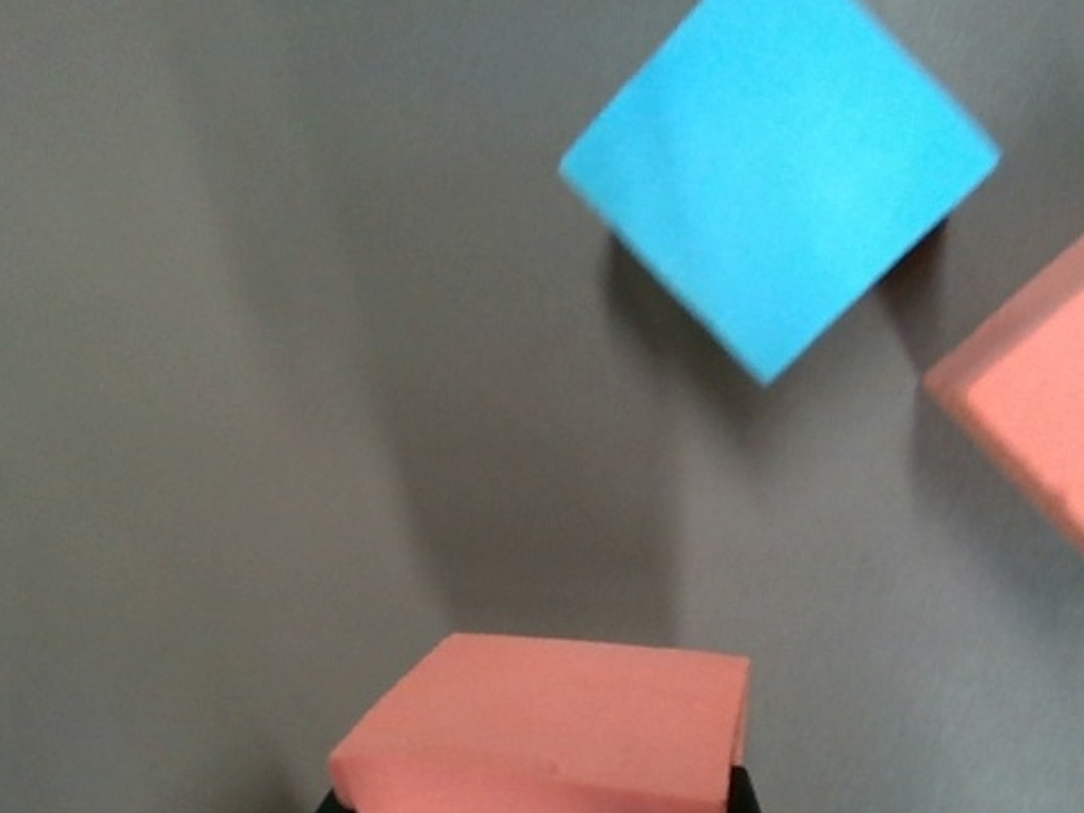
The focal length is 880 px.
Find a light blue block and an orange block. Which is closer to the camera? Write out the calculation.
Light blue block: at (780, 153), depth ≈ 16.6 cm
Orange block: at (532, 782), depth ≈ 12.4 cm
Compare the depths: 12.4 < 16.6
Closer: orange block
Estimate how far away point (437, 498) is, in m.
0.257
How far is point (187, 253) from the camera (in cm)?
25.9
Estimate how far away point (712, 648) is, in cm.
24.8
